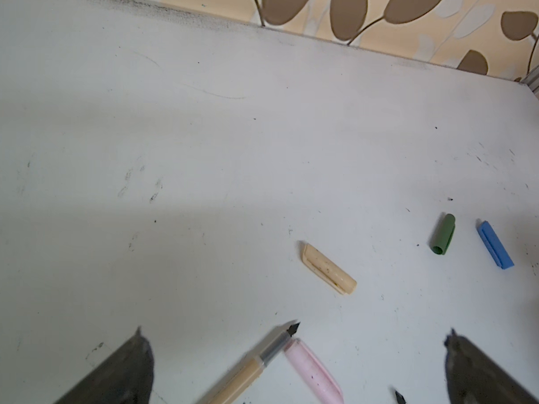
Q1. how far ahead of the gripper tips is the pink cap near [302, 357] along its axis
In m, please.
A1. 0.088

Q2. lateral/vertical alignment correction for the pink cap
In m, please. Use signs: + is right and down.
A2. [0.003, 0.127]

